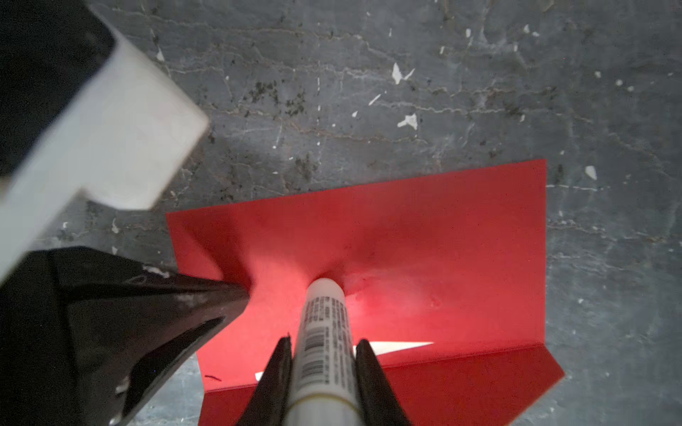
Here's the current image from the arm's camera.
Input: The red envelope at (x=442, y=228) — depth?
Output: Roughly 0.142 meters.
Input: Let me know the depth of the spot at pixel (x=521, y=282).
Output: Roughly 0.147 meters.
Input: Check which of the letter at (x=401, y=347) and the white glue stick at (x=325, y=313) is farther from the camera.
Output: The letter.
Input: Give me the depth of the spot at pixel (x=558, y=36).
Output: Roughly 0.130 meters.
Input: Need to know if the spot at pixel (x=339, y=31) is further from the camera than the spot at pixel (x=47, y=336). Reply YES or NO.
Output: YES.
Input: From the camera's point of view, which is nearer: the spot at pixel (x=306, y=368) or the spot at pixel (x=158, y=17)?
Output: The spot at pixel (x=306, y=368).
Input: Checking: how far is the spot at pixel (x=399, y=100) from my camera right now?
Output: Roughly 0.133 meters.
